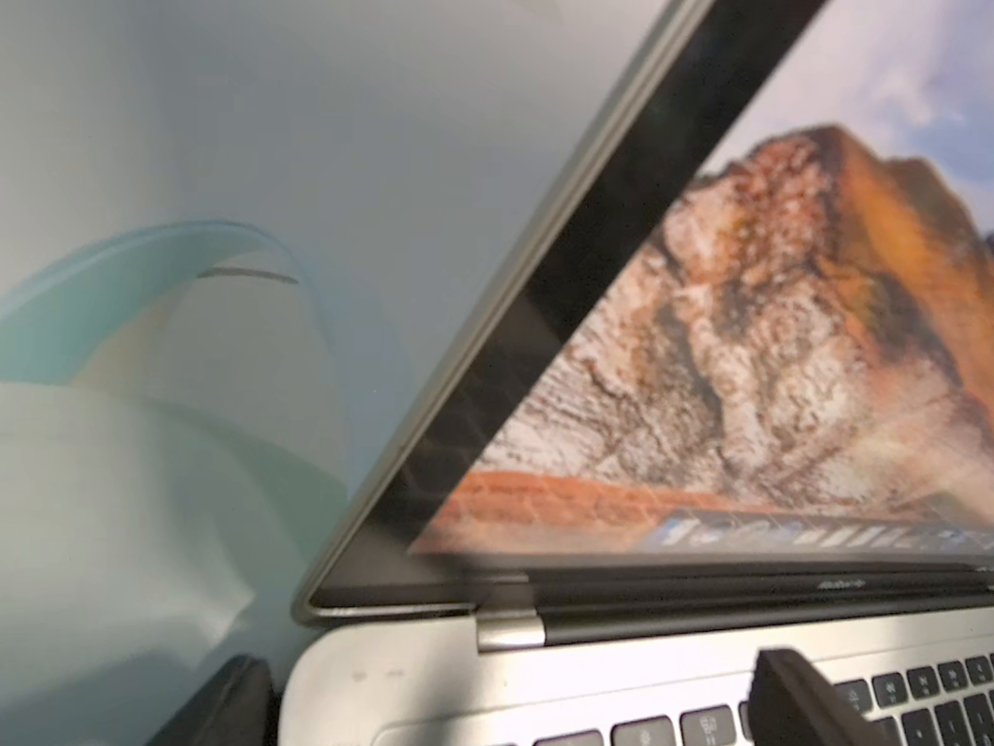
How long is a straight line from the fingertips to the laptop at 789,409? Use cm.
5.5 centimeters.
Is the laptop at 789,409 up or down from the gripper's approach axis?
Up.
